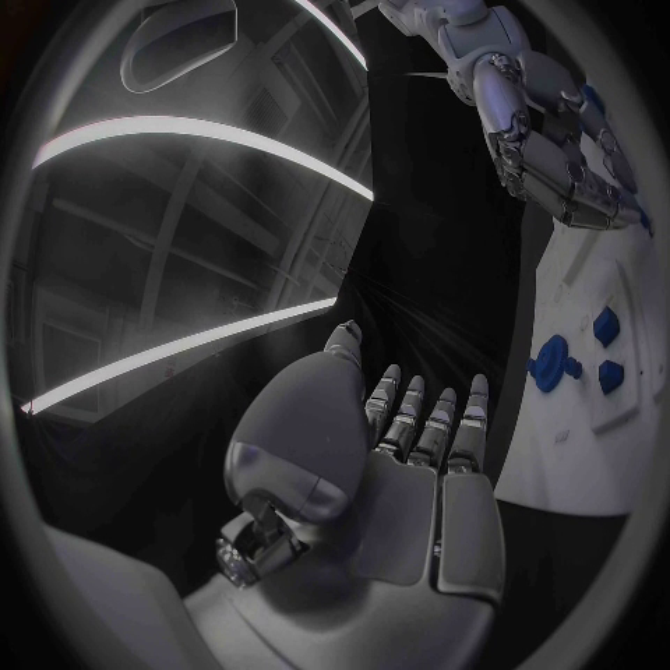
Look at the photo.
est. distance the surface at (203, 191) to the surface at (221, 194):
0.6 ft
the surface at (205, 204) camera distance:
4.7 ft
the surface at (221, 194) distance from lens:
4.9 ft
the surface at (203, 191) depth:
4.4 ft
